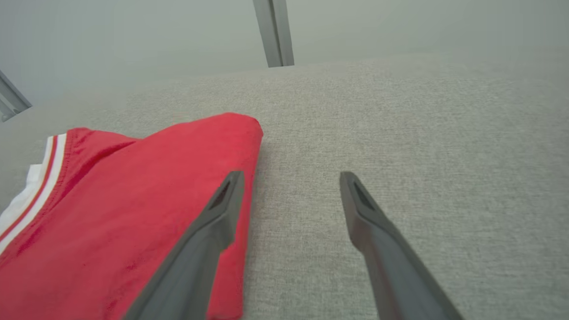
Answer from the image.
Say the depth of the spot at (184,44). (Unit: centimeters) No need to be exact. approximately 65 cm
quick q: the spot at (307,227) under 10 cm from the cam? nope
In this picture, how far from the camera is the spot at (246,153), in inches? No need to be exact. approximately 7 in
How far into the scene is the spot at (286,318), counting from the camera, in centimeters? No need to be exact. approximately 13 cm
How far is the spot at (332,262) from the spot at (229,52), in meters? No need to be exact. approximately 0.65 m
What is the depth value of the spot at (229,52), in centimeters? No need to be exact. approximately 66 cm
